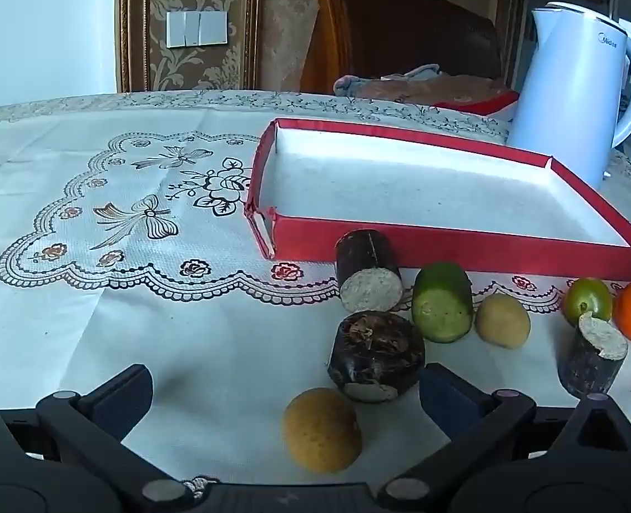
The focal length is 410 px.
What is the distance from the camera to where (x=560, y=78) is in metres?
0.410

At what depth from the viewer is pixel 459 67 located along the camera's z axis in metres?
1.872

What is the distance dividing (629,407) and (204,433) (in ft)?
0.706

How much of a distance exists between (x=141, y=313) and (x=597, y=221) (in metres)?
0.389

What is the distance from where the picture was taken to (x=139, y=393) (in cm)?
11.7

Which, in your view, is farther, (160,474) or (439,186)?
(439,186)

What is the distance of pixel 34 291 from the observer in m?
0.192

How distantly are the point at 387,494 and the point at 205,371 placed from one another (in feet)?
0.409

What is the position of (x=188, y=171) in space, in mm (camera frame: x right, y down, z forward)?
(-108, -73, 340)

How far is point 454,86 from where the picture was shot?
1432 mm

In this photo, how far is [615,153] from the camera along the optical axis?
2.347 feet

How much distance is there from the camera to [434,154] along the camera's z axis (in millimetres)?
396

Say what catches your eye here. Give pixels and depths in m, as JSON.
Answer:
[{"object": "white electric kettle", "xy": [579, 87], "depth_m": 0.401}, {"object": "round yellow fruit", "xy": [322, 428], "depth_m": 0.129}, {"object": "patterned tablecloth", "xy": [68, 287], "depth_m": 0.200}, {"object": "dark sugarcane chunk", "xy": [368, 271], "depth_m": 0.199}, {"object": "shallow red box", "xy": [457, 245], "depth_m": 0.239}, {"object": "yellowish fruit", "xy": [502, 320], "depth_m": 0.193}]

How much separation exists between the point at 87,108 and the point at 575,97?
656 mm

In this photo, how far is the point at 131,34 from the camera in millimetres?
742

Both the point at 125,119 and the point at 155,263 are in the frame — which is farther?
the point at 125,119

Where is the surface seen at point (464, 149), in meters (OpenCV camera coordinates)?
(0.153, -0.109, 0.399)
